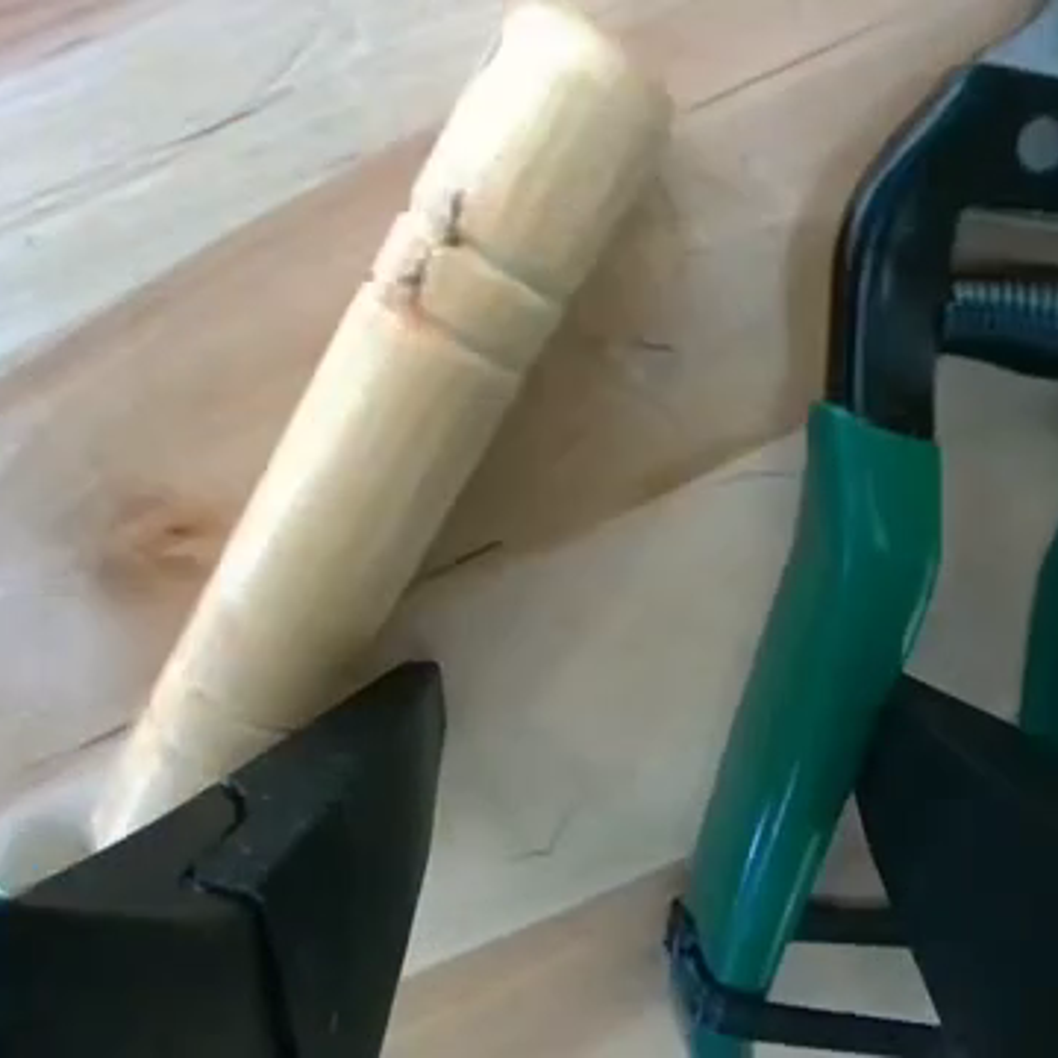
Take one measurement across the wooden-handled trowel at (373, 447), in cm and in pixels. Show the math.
Real size ~ 1.7 cm
Edges: (298, 405), (459, 496)
Size in pixels = sqrt((459 - 298)**2 + (496 - 405)**2) = 185 px
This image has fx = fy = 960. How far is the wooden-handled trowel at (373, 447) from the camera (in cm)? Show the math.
Depth = focal length * real size / size in pixels = 960 * 1.7 / 185 = 8.8 cm
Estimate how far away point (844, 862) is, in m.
0.108
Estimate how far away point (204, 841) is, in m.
0.066
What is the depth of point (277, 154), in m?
0.086
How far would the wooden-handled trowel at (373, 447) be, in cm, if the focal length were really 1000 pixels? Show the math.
Depth = focal length * real size / size in pixels = 1000 * 1.7 / 185 = 9.2 cm
